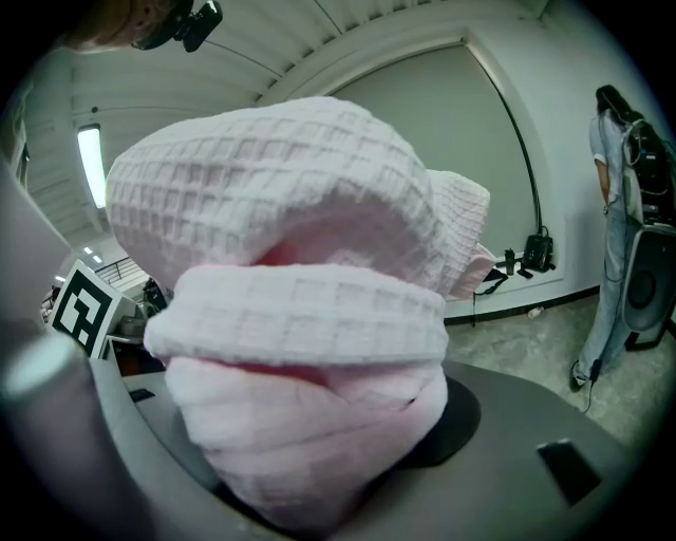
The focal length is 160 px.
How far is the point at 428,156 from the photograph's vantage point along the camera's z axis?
1.086 m

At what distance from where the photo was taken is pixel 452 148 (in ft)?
3.184

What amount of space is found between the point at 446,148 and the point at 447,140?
78 millimetres

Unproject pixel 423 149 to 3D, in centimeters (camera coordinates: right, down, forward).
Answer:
(73.4, -103.1, 107.8)

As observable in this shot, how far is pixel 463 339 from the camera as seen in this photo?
1.082 m

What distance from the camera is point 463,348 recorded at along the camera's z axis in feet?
3.336

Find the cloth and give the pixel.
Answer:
(307,318)

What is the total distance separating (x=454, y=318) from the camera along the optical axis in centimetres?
124.8

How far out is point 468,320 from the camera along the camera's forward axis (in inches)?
46.30

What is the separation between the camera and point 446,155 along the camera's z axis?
1.020m

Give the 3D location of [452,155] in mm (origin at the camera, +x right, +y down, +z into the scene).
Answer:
(968, -958, 996)

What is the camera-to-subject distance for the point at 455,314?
1224 millimetres
